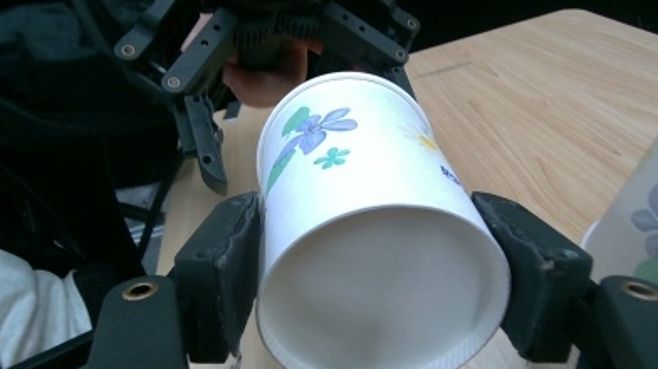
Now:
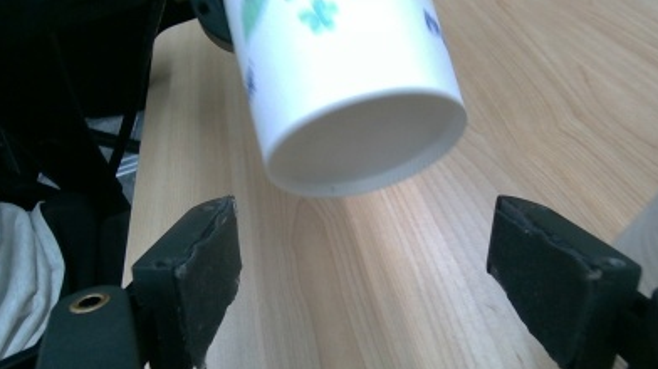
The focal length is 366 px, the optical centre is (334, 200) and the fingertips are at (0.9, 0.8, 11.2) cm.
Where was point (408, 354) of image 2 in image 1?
out of view
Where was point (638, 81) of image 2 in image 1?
[585, 171]
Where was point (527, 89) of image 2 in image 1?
[495, 177]
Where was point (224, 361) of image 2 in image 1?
out of view
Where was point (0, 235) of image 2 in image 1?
[37, 300]
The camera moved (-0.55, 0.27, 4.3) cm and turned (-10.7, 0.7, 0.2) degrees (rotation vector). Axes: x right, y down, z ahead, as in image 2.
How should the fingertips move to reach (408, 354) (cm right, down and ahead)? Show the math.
Match in image 1: out of view, so can't triangulate
Estimated depth: about 17.6 cm
Right of the camera = (x - centre x) * depth / focal length = (408 - 334) * 17.6 / 366 = 3.6 cm
Down from the camera = (y - centre y) * depth / focal length = (354 - 200) * 17.6 / 366 = 7.4 cm
From the fingertips = (right, down, depth) - fingertips = (3.6, 7.4, 17.6) - (0.9, 0.8, 11.2) = (2.7, 6.6, 6.4) cm
If I closed now, would that point be between the fingertips? no
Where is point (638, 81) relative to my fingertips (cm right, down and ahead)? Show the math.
Match in image 1: (585, 171)
Lens distortion: small
Corrected for the turn = (585, 171) rotated by (10.7, -0.7, -0.2) degrees = (586, 100)
Shift in x = 586 - 638 = -52 px
Pixels from centre = 586 - 334 = 252 px
Depth = (focal length * move right - pixels from centre * move ahead) / shift = (366 * (-0.55) - 252 * 4.3) / (-52) = (-201.3 - 1083.6) / (-52) = -1284.9 / (-52) = 24.7 cm
Right of the camera: about 20.8 cm
Down from the camera: about -8.1 cm
From the fingertips = (right, down, depth) - fingertips = (20.8, -8.1, 24.7) - (0.9, 0.8, 11.2) = (19.9, -8.9, 13.5) cm
If I closed now, would that point be between the fingertips? no
